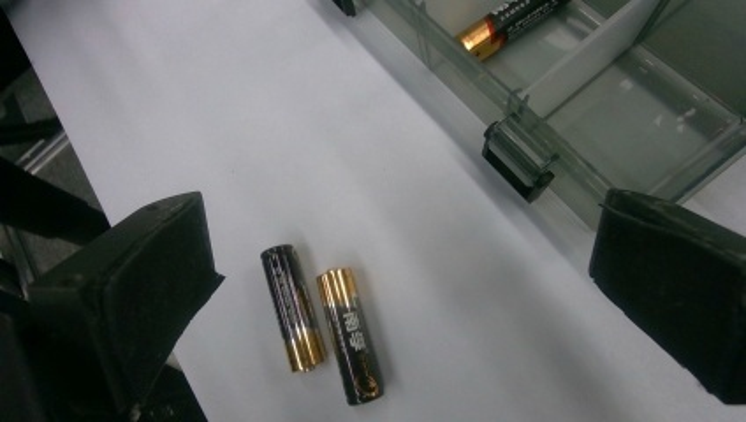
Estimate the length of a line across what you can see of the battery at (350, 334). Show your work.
True size ≈ 1.3 cm
Edges: (333, 339), (367, 331)
Size in pixels = √((367 − 333)² + (339 − 331)²) = 35 px
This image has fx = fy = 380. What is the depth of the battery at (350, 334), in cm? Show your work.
Distance from the camera = focal length × true size ÷ size in pixels = 380 × 1.3 ÷ 35 = 14.1 cm
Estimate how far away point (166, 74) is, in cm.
20.2
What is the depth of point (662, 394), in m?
0.124
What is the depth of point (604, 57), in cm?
13.5
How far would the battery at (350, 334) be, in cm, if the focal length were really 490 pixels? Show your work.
Distance from the camera = focal length × true size ÷ size in pixels = 490 × 1.3 ÷ 35 = 18.2 cm
